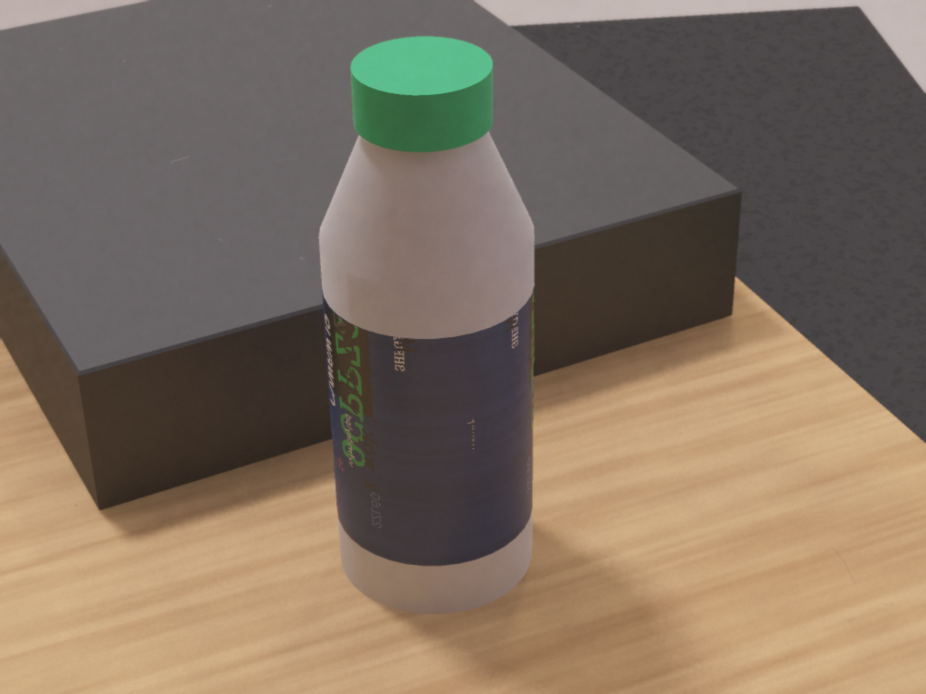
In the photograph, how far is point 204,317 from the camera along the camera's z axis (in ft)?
1.519

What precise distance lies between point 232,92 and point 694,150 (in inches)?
6.57

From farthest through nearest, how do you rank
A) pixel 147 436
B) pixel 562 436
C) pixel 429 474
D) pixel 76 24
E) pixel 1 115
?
pixel 76 24, pixel 1 115, pixel 562 436, pixel 147 436, pixel 429 474

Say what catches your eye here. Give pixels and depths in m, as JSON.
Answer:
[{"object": "bottle", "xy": [429, 335], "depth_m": 0.388}]

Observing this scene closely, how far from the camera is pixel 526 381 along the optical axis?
41.2 cm

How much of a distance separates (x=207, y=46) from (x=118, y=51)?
30 mm

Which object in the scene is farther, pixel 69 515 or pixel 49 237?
pixel 49 237

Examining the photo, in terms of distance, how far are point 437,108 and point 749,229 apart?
0.241 meters

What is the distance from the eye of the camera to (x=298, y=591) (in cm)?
43.8

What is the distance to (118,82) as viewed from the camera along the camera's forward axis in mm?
585

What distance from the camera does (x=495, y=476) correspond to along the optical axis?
0.414 metres

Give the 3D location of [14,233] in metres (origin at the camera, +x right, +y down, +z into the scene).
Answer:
(-0.125, -0.032, 0.502)

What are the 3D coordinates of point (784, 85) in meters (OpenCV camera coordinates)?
(0.122, -0.099, 0.680)

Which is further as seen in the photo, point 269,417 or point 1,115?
point 1,115

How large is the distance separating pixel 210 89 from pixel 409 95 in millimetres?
226

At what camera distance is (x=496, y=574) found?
43.1 centimetres

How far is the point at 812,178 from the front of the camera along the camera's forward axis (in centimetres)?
61.7

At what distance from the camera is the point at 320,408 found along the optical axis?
1.586 feet
